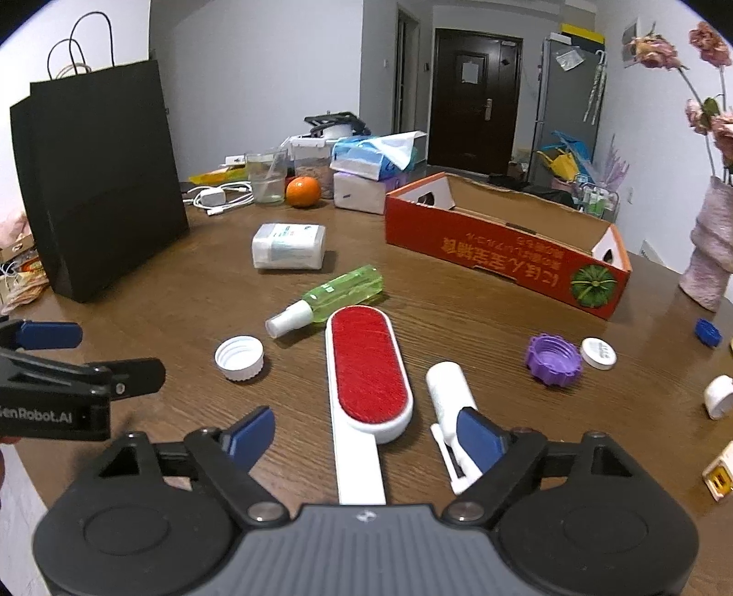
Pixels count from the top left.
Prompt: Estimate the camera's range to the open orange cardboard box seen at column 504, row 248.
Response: Approx. 37.8 cm

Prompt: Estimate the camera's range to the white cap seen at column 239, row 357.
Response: Approx. 26.6 cm

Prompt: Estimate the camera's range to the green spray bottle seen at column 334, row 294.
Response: Approx. 31.9 cm

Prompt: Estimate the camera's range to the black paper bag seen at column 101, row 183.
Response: Approx. 33.7 cm

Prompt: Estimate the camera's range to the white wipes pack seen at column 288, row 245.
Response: Approx. 38.1 cm

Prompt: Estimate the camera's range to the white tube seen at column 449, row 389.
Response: Approx. 23.2 cm

